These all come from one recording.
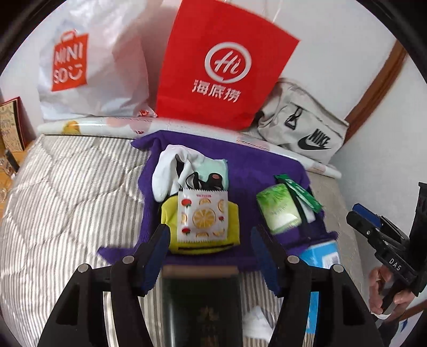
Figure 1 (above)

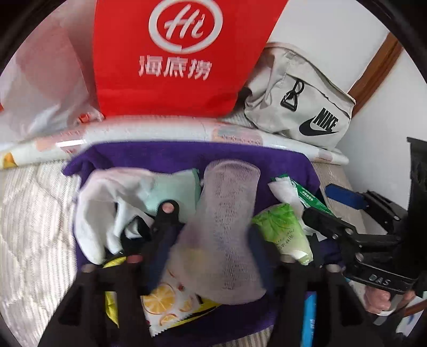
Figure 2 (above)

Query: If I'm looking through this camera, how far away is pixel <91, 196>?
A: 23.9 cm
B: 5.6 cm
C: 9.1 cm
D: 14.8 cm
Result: C
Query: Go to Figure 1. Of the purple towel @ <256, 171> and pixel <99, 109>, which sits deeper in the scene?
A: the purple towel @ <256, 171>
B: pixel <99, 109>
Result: A
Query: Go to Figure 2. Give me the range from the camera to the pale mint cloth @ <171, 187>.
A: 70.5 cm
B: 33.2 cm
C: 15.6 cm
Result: C
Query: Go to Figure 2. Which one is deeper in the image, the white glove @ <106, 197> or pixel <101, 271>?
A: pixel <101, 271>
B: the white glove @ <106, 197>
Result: B
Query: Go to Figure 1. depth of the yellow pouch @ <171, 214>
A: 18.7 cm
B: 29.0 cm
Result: A
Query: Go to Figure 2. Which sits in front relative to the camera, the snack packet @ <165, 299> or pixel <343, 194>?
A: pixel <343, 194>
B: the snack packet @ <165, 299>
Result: B
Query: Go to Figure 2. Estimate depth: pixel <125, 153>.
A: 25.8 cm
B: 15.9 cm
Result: B
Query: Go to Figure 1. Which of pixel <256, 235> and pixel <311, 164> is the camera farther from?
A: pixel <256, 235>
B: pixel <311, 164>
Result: B
